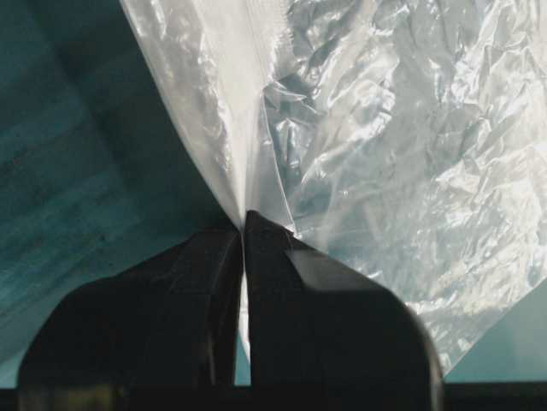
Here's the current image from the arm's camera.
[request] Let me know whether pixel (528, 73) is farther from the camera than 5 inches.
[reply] yep
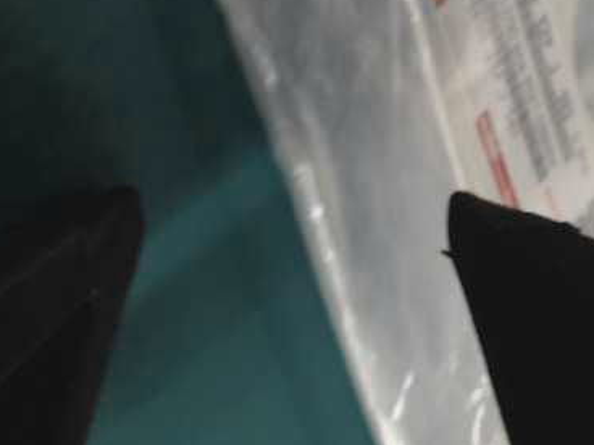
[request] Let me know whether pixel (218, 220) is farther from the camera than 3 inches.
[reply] yep
